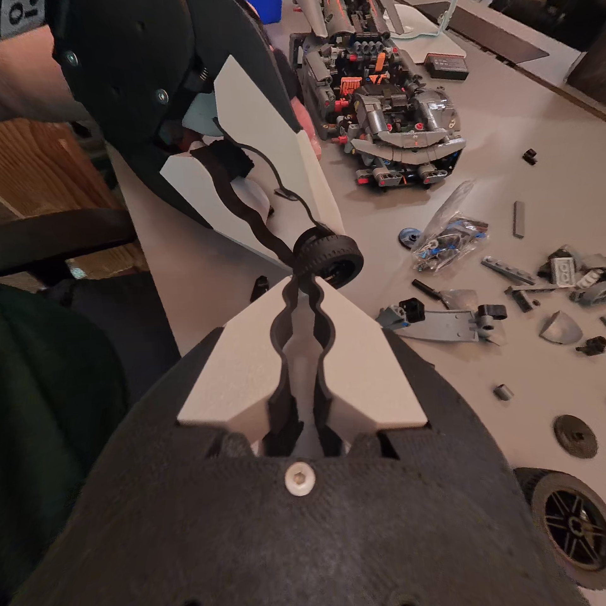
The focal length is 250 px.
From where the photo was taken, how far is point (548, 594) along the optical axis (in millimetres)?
39

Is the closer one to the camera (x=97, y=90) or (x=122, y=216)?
(x=97, y=90)

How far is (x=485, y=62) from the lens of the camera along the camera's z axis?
40.0 centimetres

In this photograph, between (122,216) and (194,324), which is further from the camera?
(122,216)

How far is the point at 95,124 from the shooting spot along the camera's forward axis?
119.9cm

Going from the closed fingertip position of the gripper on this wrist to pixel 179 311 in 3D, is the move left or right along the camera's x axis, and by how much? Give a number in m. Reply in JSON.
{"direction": "left", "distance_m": 0.088}

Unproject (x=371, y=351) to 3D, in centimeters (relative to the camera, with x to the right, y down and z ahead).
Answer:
(2.3, 1.6, 8.4)

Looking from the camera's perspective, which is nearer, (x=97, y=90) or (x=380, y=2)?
(x=97, y=90)

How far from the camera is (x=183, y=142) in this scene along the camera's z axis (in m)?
0.148

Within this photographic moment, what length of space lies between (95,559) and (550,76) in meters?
0.668

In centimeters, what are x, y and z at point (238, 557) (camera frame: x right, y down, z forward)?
(-1.0, 4.0, 4.0)

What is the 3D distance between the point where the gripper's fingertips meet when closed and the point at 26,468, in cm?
23.1

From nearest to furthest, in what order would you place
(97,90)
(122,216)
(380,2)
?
(97,90)
(380,2)
(122,216)

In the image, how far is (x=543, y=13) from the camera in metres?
1.222

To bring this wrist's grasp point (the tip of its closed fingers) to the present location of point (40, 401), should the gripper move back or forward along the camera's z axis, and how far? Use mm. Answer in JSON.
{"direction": "forward", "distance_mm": 39}

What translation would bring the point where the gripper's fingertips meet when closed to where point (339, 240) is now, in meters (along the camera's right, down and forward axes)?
(0.020, -0.021, -0.009)

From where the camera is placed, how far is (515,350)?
18.2cm

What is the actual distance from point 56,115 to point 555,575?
414 mm

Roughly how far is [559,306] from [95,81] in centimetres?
33.0

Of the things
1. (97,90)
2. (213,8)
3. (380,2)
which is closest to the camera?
(213,8)

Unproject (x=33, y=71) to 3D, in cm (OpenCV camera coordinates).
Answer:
(-22.7, -19.4, 21.4)

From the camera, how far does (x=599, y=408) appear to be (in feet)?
0.549

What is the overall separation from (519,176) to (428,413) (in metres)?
0.334

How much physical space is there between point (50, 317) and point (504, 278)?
418mm

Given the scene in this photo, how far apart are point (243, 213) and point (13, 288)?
26.7 centimetres

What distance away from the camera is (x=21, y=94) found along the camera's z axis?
227mm

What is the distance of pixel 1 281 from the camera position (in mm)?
983
